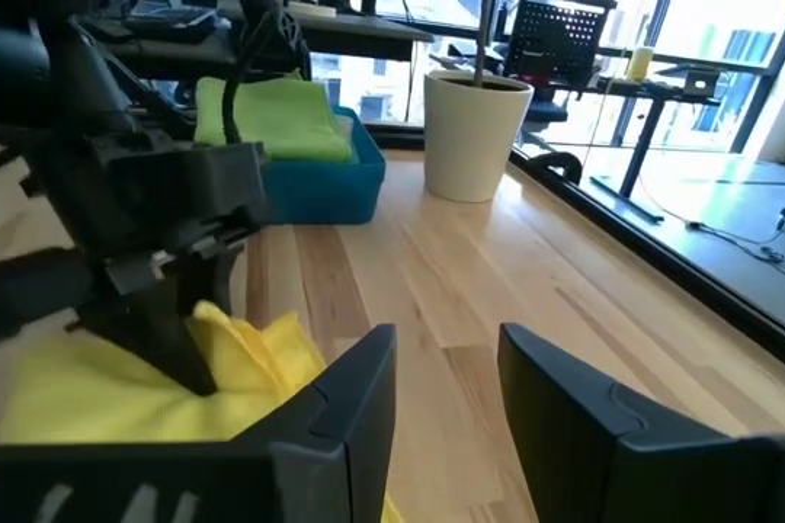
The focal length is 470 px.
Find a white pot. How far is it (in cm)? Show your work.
Location: (473, 115)
Edges: (471, 200), (478, 89)
Span in the image = √((478 - 471)² + (200 - 89)²) = 111 px
Real span ≈ 13.2 cm
Distance from the camera = focal length × real span / span in the image = 470 × 13.2 / 111 = 55.9 cm
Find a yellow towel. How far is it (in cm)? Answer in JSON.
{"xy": [95, 397], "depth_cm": 24.3}
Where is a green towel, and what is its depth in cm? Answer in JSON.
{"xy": [285, 116], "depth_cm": 50.4}
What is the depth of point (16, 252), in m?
0.363
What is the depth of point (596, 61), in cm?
236.8
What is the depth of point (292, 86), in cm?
55.3
